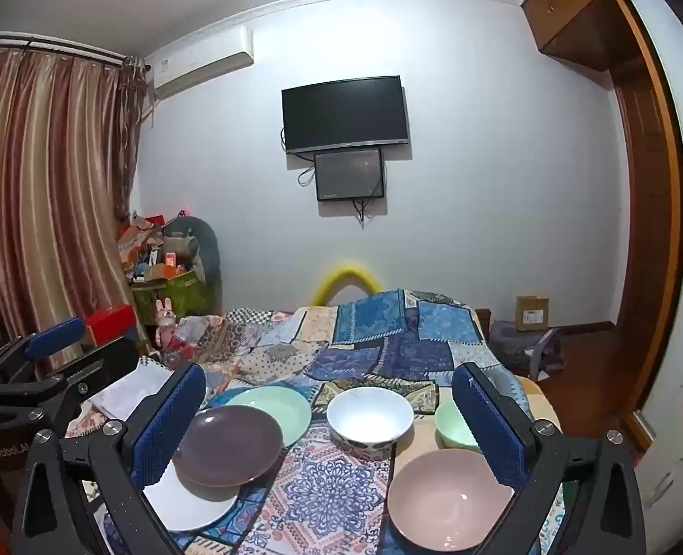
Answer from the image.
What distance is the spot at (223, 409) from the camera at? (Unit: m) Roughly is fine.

0.5

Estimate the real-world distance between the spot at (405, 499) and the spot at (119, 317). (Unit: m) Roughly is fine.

1.2

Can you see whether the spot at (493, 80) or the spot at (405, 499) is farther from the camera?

spot at (493, 80)

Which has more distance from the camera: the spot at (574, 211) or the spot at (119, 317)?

spot at (574, 211)

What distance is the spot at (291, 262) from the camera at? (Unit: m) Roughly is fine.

1.8

